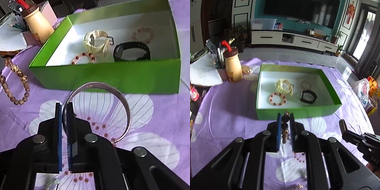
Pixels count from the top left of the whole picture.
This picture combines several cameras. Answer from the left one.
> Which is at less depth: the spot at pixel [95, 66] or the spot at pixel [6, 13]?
spot at pixel [95, 66]
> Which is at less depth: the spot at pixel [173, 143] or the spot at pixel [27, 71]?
spot at pixel [173, 143]
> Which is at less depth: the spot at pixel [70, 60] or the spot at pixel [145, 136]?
spot at pixel [145, 136]
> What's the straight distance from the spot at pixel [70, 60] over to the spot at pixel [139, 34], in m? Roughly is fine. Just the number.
0.18
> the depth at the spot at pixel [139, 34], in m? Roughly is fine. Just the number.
0.34
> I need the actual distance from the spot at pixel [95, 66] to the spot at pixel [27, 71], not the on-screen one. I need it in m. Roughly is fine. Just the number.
0.28
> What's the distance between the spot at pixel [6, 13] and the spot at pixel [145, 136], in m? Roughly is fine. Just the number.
3.44
